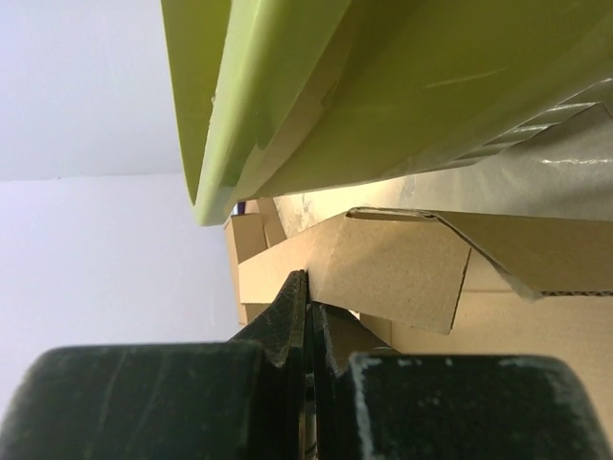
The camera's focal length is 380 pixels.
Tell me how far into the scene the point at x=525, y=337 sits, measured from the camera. 214 mm, roughly.
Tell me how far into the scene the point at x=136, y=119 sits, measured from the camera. 692 mm, roughly.
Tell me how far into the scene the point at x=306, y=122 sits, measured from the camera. 80 mm, roughly.
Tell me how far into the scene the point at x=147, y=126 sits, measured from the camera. 716 mm, roughly.
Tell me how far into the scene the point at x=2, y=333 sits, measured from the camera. 676 mm, roughly.
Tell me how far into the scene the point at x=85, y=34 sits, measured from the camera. 511 mm, roughly.
